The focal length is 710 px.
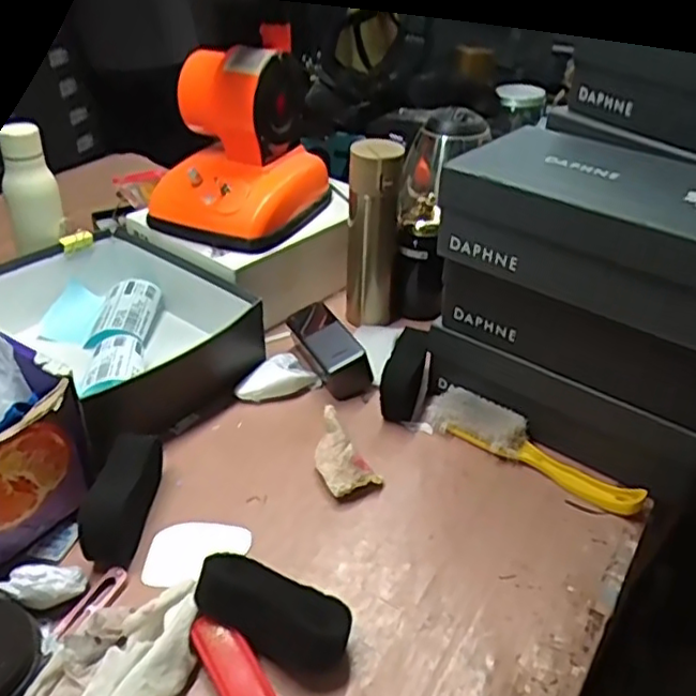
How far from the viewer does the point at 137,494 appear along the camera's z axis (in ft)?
2.112

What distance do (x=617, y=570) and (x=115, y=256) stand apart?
722mm

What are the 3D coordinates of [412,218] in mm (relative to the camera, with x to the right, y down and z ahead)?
(81, -161, 882)

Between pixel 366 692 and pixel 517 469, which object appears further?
pixel 517 469

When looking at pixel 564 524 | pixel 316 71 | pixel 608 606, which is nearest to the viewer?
pixel 608 606

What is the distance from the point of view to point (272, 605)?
1.728 feet

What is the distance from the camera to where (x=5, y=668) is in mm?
509

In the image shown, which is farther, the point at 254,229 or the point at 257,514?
the point at 254,229

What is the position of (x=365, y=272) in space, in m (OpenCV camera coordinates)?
(0.022, -0.096, 0.897)

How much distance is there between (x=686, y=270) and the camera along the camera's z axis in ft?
1.794

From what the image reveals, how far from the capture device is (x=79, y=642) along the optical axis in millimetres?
545

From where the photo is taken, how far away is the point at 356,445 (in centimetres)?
72.2

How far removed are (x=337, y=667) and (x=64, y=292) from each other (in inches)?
24.90

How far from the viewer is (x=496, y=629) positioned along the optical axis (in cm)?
57.6

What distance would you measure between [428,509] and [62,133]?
1.965m

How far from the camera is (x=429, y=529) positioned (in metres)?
0.661

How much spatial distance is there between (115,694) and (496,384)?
0.448 meters

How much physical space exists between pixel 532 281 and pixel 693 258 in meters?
0.140

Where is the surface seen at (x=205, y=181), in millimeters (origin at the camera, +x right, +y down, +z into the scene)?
(-175, -204, 869)

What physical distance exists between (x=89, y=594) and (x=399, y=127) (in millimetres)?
715

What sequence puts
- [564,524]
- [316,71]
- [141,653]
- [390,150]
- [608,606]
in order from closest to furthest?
[141,653] → [608,606] → [564,524] → [390,150] → [316,71]

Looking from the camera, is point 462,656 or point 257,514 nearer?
point 462,656

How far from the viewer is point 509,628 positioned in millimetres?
577
